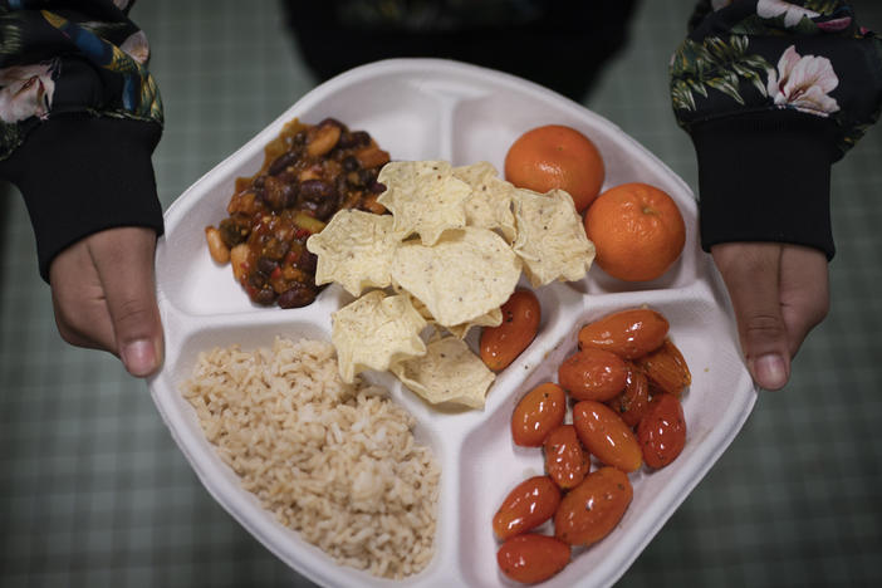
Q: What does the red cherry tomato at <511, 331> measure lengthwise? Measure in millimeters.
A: About 41 millimetres
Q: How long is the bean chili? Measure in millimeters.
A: About 94 millimetres
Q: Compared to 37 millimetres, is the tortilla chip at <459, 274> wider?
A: Yes
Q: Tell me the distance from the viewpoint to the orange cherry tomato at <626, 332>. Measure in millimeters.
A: About 445 millimetres
